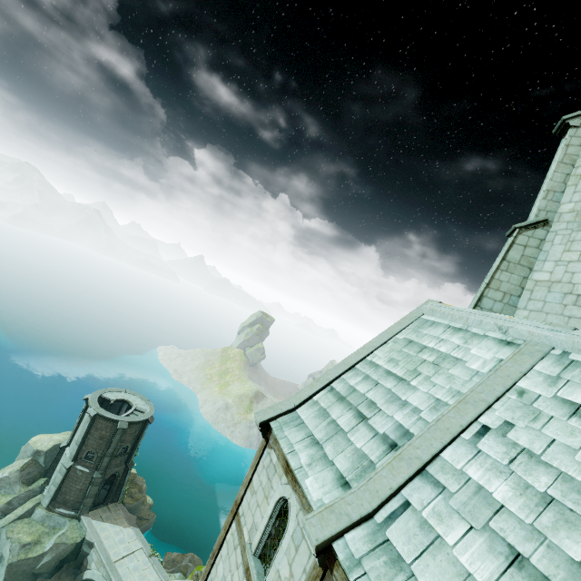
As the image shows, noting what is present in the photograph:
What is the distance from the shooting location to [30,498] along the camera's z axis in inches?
1142

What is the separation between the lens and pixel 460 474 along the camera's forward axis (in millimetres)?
5410

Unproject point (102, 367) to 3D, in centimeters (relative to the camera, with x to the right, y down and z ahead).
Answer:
(-5025, 2046, 7750)

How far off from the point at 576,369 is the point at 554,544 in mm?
3657

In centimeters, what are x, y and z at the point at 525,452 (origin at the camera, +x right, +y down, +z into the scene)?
(423, 292, 524)

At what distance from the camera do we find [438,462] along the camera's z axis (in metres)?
5.77

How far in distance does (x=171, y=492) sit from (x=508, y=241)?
63.4 metres

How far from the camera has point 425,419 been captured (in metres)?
6.73

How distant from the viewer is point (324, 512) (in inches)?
221

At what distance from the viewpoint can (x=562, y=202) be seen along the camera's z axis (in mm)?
9914

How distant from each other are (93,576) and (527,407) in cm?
3821

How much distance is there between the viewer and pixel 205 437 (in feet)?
210

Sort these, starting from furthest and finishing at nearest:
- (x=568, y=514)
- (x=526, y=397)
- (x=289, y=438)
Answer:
(x=289, y=438), (x=526, y=397), (x=568, y=514)

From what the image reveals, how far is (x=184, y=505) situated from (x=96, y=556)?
2805 centimetres

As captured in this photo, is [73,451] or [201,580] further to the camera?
[73,451]

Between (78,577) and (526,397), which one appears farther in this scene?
(78,577)

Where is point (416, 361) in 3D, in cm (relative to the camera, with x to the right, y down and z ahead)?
(370, 210, 855)

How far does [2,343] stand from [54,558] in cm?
6460

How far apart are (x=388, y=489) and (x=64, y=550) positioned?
120ft

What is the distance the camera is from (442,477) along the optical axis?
550 centimetres

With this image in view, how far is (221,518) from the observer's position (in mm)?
51125

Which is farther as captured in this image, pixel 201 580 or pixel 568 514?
pixel 201 580

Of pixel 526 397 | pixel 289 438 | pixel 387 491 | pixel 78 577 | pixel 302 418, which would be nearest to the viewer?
pixel 387 491
